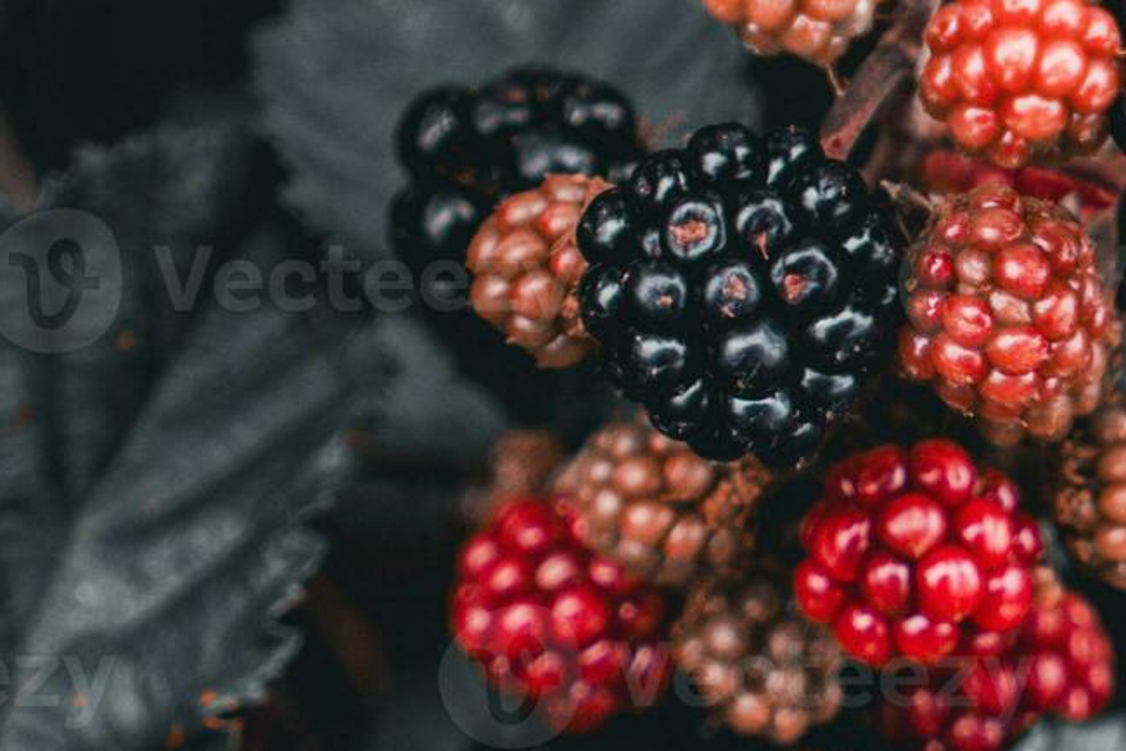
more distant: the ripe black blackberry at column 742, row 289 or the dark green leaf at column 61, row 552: dark green leaf
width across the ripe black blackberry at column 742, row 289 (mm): 18
